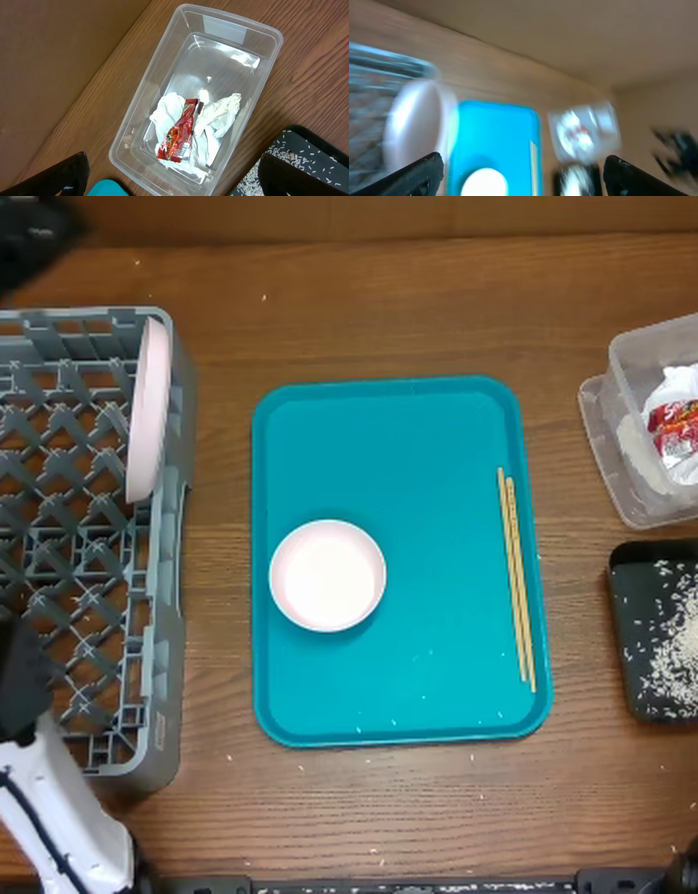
The gap from the gripper tips to the red wrapper at <179, 134> is around 25.3 cm.
